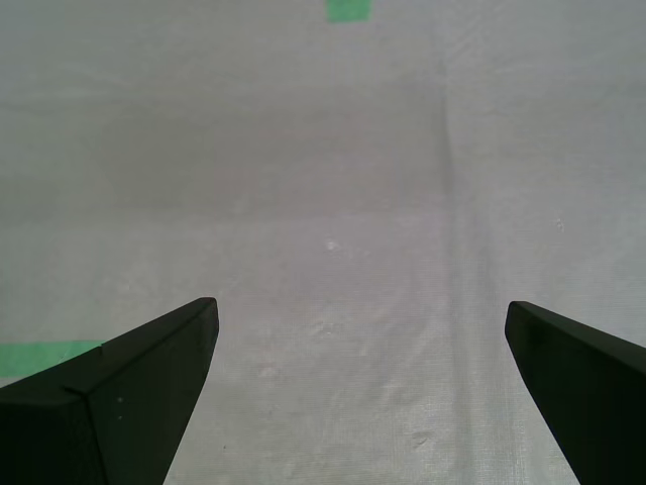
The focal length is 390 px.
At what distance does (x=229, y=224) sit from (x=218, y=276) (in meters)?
0.031

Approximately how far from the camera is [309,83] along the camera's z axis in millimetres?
241

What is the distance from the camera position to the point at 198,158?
0.235 metres

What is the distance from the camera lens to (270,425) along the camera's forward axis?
219 millimetres

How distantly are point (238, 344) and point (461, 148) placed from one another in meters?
0.177

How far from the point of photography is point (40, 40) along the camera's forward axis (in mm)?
242

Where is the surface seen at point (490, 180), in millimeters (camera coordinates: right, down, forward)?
(97, -39, 236)

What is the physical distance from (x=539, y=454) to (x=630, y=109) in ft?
0.713

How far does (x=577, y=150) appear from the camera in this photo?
0.240 m

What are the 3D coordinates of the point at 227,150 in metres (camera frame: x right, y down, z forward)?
(-0.062, -0.057, 0.236)

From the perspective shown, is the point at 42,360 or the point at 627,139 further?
the point at 627,139

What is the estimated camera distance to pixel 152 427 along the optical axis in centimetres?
7.5

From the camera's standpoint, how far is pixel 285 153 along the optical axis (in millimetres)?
236

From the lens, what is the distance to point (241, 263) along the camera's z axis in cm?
22.9

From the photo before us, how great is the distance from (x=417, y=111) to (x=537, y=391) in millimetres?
188

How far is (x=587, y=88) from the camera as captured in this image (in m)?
0.244

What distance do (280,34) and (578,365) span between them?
0.791 ft

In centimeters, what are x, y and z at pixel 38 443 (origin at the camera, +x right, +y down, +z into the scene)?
(-3.7, 2.5, 4.9)

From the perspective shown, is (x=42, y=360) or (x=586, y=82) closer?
(x=42, y=360)

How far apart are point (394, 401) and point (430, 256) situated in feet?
0.282
